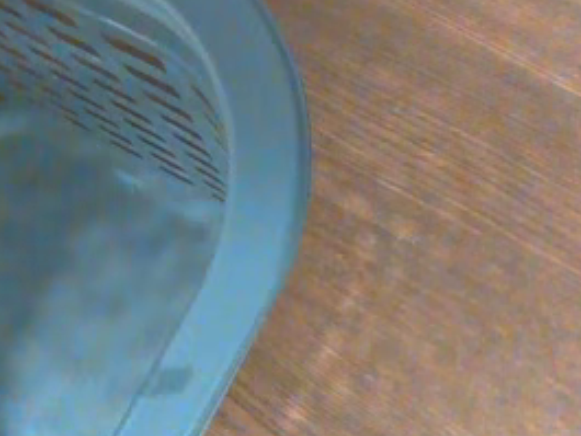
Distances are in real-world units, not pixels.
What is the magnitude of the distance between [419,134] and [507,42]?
8.3 cm

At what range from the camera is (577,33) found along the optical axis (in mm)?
447

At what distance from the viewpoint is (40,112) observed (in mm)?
464

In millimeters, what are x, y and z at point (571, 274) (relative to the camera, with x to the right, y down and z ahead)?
(163, 32, 421)

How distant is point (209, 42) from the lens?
0.166 metres

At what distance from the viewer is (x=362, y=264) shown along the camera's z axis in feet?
1.442

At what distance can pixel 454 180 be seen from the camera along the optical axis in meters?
0.441

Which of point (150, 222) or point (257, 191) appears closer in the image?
point (257, 191)

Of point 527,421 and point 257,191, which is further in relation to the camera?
point 527,421

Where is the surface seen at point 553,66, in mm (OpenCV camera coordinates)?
(166, -96, 445)

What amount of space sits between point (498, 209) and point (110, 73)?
25.6cm

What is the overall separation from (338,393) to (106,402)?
138mm

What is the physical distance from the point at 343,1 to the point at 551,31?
13.6 cm

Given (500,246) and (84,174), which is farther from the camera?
(84,174)

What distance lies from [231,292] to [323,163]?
12.05 inches

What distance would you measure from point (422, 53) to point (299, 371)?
0.215 metres

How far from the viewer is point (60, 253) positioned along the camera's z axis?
1.493 feet

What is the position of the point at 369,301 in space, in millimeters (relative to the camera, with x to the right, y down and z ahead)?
(47, 49, 435)

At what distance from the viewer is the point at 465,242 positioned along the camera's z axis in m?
0.433

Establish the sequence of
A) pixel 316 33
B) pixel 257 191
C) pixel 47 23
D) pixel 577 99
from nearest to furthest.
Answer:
pixel 257 191 → pixel 47 23 → pixel 577 99 → pixel 316 33

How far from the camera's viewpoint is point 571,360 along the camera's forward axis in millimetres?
412

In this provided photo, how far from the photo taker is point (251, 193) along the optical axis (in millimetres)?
157

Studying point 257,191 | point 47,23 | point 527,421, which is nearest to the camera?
point 257,191
